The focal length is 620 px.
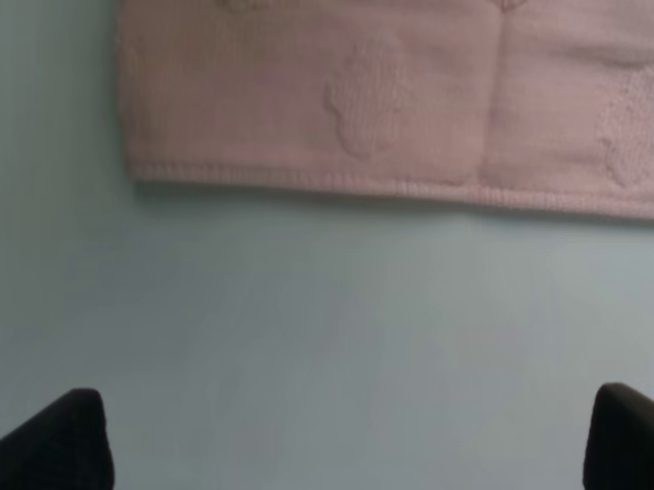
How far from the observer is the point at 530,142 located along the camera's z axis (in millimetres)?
192

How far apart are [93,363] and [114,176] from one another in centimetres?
6.8

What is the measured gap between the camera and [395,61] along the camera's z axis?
191mm

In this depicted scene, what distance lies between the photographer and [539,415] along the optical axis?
21.7 cm

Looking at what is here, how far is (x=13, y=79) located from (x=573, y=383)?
20.9 cm

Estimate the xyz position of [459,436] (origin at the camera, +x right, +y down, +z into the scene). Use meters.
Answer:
(0.046, 0.067, 0.220)

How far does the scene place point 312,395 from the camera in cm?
22.0

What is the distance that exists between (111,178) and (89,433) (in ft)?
0.357

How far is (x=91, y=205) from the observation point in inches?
8.21

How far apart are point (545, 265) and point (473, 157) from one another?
1.73 inches

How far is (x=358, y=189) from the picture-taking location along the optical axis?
0.654 feet

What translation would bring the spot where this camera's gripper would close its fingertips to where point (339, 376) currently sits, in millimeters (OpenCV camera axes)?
(1, 15, 97)

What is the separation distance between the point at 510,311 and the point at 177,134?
123 millimetres

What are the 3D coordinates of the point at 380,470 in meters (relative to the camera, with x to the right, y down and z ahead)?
(0.018, 0.080, 0.224)

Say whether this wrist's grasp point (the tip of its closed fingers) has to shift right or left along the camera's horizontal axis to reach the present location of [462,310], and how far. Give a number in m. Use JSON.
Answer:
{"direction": "right", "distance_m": 0.042}

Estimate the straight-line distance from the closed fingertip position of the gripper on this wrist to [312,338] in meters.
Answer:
0.095

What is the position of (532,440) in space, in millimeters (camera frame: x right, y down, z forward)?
(71, 68, 219)

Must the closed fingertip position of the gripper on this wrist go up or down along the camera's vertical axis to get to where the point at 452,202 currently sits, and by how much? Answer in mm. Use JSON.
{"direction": "up", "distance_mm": 44}

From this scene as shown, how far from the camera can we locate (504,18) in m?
0.186

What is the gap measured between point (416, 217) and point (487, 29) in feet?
0.199

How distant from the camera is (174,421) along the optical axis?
0.736 ft

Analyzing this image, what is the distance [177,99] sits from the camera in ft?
0.636
